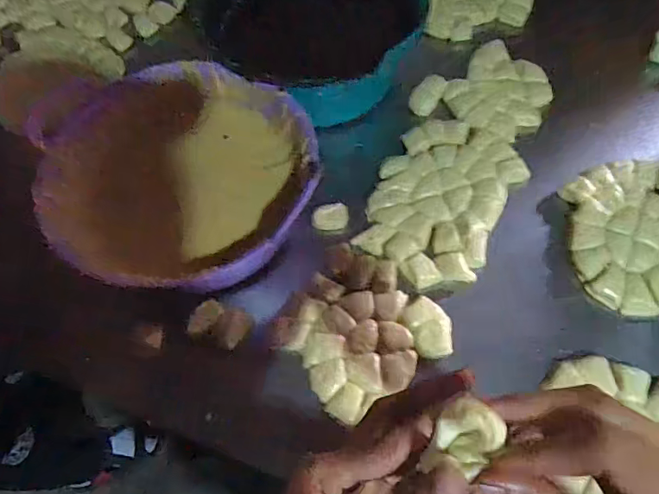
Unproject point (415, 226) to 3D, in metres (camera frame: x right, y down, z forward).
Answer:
(0.106, -0.025, 0.590)

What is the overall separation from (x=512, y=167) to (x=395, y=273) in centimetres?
21.9

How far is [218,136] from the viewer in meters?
0.60

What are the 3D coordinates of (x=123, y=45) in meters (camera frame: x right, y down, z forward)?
(-0.321, -0.315, 0.780)

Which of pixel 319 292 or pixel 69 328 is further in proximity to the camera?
pixel 69 328

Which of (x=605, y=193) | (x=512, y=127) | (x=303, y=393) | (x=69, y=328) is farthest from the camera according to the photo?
(x=69, y=328)

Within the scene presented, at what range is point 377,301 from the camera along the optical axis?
0.54 meters

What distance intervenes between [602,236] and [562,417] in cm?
42.2

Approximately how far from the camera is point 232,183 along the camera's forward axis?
1.938ft

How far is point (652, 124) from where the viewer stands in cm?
65.2

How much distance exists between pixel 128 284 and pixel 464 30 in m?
0.60

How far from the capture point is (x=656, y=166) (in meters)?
0.60

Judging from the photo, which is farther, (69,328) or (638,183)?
(69,328)

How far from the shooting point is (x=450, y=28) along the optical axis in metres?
0.73

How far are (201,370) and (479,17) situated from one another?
651 mm

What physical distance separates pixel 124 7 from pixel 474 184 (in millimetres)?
633

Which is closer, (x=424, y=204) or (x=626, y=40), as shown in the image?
(x=424, y=204)

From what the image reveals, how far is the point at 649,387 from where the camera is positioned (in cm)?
48.1

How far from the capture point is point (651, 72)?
0.68 m

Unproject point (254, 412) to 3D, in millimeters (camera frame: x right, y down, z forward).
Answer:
(-79, 176, 522)

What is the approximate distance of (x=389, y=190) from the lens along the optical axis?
2.006 feet

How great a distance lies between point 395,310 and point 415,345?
4.5 cm

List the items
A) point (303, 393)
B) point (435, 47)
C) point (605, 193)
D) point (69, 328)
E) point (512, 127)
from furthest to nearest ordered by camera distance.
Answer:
1. point (69, 328)
2. point (435, 47)
3. point (512, 127)
4. point (605, 193)
5. point (303, 393)
